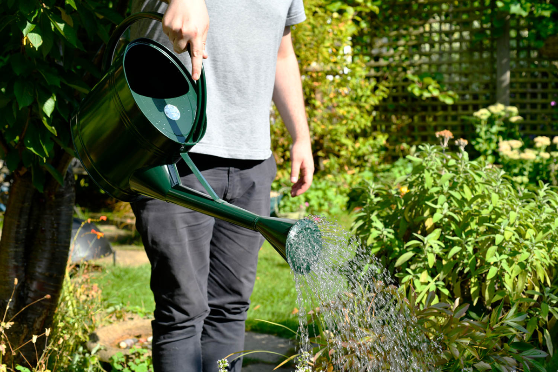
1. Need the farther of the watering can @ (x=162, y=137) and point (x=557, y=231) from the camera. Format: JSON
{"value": "point (x=557, y=231)"}
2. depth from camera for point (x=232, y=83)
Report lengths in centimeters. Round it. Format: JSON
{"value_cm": 194}
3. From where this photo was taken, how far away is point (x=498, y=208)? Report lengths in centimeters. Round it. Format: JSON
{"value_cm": 228}
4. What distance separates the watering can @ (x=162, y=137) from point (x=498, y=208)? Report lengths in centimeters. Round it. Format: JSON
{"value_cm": 109}
